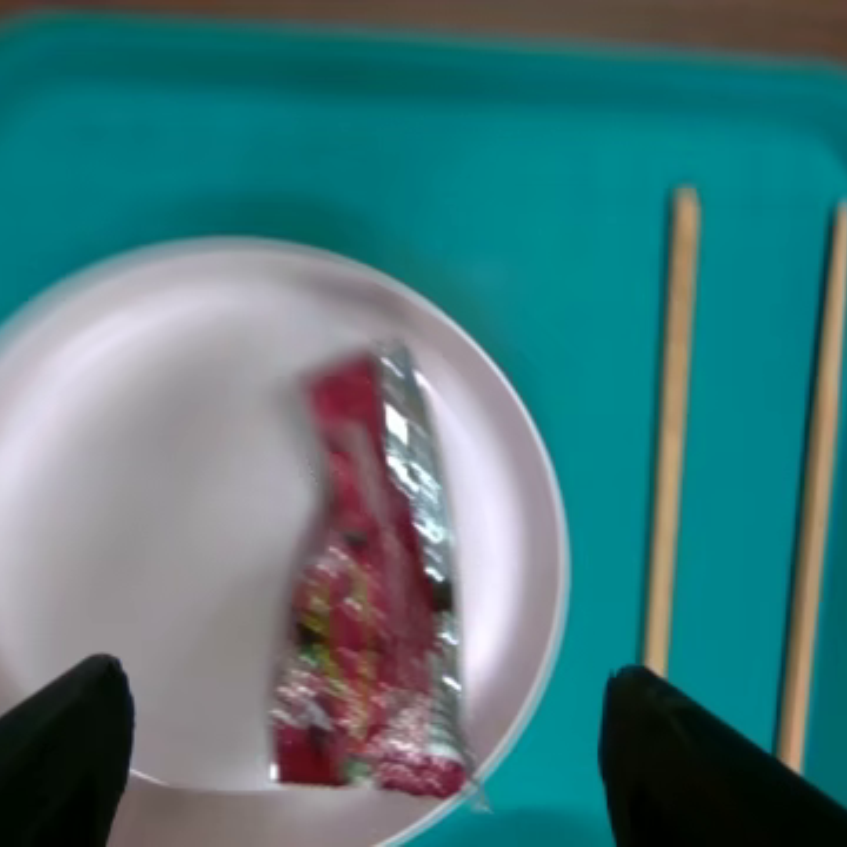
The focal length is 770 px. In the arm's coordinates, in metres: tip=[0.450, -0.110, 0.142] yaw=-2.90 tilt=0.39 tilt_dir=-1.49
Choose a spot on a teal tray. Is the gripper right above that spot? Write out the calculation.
Teal tray: pixel (469, 163)
Spot straight below the gripper: (338, 513)
Error right in the image ≈ 0.040 m
Error up in the image ≈ 0.103 m
Image right, in the arm's axes = (cos(yaw), sin(yaw)) = (cos(-2.90), sin(-2.90)) = (-0.971, -0.239)
Image up, in the arm's axes = (-sin(yaw), cos(yaw)) = (0.239, -0.971)
Move = error right × image right + error up × image up = 0.040 × (-0.971, -0.239) + 0.103 × (0.239, -0.971) = (-0.014, -0.110) m
New position = tip + move = (0.450, -0.110) + (-0.014, -0.110) = (0.436, -0.220) m
Distance to move = √((-0.014)² + (-0.110)²) = 0.111 m
Lined up (within 0.02 m)? 0.111 ≥ 0.02, so no
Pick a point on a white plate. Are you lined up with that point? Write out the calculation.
White plate: pixel (114, 492)
Spot straight below the gripper: (338, 513)
Error right in the image ≈ -0.067 m
Error up in the image ≈ 0.002 m
Image right, in the arm's axes = (cos(yaw), sin(yaw)) = (cos(-2.90), sin(-2.90)) = (-0.971, -0.239)
Image up, in the arm's axes = (-sin(yaw), cos(yaw)) = (0.239, -0.971)
Move = error right × image right + error up × image up = -0.067 × (-0.971, -0.239) + 0.002 × (0.239, -0.971) = (0.066, 0.014) m
New position = tip + move = (0.450, -0.110) + (0.066, 0.014) = (0.516, -0.096) m
Distance to move = √(0.066² + 0.014²) = 0.067 m
Lined up (within 0.02 m)? 0.067 ≥ 0.02, so no
